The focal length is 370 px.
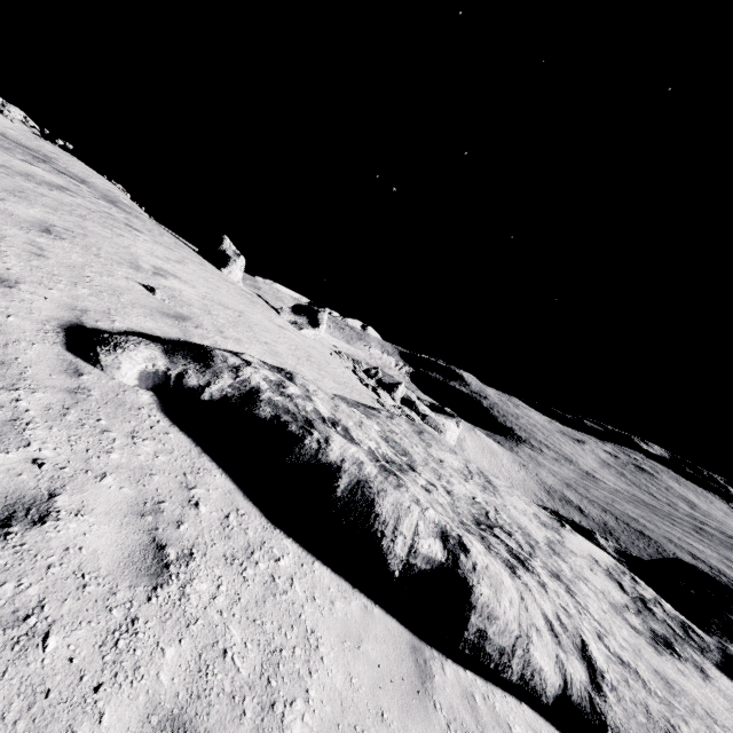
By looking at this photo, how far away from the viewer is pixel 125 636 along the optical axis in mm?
2557

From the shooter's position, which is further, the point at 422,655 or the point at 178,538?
the point at 422,655

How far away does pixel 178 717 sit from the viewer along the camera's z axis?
236 centimetres

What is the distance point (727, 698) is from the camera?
8109 mm

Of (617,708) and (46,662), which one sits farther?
(617,708)

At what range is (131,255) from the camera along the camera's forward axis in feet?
35.0

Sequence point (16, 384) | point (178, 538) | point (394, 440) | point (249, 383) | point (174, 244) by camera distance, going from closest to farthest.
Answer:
point (178, 538), point (16, 384), point (249, 383), point (394, 440), point (174, 244)

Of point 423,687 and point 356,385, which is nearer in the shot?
point 423,687

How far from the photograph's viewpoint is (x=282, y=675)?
3.03 meters

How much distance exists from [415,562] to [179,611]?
3.01m

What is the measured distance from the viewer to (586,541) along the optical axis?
525 inches

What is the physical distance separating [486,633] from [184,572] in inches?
154

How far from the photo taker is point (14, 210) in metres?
7.75

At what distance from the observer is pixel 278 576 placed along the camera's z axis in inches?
154

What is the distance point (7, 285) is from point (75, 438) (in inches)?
127

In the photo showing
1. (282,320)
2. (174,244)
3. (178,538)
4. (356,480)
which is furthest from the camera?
(282,320)

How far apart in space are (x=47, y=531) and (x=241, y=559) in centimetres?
167

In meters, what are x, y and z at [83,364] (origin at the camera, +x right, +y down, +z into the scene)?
(-3.73, -0.02, 4.82)

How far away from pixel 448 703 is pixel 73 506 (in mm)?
4234

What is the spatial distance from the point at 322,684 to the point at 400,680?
1.05 metres

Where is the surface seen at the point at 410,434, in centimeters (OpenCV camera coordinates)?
(155, 239, 1286)

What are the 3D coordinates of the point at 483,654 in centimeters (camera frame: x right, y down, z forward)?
(151, 370, 471)

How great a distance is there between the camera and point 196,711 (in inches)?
96.4
